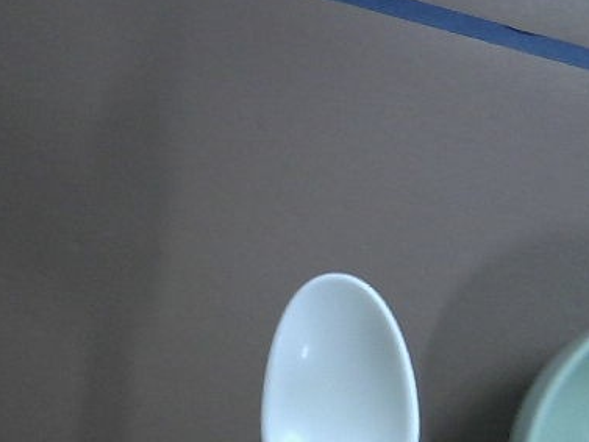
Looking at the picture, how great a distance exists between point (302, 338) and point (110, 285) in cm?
14.7

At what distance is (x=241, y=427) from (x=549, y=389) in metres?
0.123

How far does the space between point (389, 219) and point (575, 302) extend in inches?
3.58

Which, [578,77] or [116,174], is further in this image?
[578,77]

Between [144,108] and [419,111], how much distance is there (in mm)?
119

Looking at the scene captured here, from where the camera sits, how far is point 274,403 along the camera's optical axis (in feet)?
0.552

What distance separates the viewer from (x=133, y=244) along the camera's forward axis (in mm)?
303

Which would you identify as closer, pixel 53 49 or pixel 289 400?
pixel 289 400

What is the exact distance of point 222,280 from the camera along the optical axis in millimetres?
305

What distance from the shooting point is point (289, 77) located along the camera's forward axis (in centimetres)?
32.0

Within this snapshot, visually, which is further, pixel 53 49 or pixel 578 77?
pixel 578 77

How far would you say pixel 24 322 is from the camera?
0.965 ft

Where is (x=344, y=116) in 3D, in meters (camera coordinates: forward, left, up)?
(0.320, -0.022, 0.045)

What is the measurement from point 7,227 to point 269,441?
0.182 m

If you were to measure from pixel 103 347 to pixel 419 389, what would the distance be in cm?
13.4

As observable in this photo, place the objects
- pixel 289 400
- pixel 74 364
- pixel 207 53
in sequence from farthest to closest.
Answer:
pixel 207 53
pixel 74 364
pixel 289 400

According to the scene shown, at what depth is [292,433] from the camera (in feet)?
0.539

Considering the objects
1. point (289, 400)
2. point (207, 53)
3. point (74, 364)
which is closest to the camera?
point (289, 400)

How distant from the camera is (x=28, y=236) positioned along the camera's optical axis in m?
0.299

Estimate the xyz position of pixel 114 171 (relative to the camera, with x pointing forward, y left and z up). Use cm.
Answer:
(30.6, 7.5, 2.1)

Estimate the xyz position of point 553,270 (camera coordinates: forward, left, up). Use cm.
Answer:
(32.2, -11.5, -2.2)

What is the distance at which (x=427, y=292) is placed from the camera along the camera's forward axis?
0.314 m

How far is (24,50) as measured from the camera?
30.9 centimetres
